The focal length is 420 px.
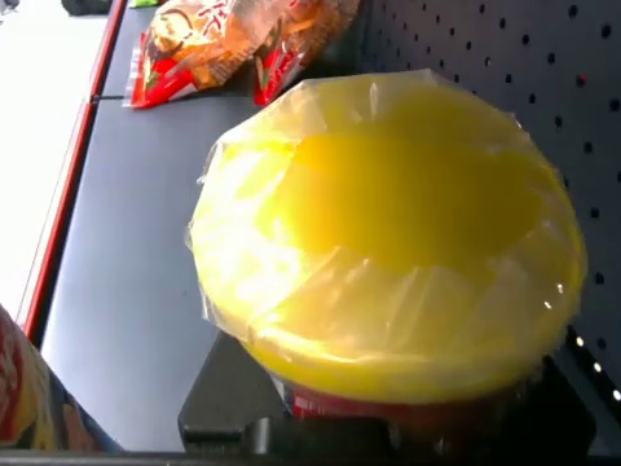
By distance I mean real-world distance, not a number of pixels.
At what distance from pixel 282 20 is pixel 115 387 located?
351mm

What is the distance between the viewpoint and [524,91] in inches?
9.20

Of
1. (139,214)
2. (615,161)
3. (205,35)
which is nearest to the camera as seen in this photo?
(615,161)

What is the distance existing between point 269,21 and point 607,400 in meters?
0.401

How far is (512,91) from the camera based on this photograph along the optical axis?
0.243m

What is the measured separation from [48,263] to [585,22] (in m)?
0.350

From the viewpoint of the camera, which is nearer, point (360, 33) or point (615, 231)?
point (615, 231)

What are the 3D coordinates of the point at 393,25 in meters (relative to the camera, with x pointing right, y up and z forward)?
(0.075, 0.186, 0.376)

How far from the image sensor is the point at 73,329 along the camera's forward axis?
0.865 ft

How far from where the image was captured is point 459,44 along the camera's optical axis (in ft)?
0.941

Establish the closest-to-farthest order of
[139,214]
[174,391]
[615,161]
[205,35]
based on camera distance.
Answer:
[615,161], [174,391], [139,214], [205,35]

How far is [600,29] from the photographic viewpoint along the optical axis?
184 millimetres

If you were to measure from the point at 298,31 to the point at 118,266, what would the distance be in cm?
28.6

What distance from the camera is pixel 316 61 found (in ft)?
1.559

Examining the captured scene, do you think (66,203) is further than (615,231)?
Yes

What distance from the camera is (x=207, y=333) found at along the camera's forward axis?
27.0cm

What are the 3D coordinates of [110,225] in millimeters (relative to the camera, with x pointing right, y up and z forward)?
(-151, 5, 325)

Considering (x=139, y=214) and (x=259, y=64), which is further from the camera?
(x=259, y=64)

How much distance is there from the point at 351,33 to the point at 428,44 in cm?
15.9

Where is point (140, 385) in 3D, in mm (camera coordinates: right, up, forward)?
(-97, -87, 244)

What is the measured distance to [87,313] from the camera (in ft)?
0.893

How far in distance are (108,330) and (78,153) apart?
0.643ft

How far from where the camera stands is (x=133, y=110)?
433 millimetres
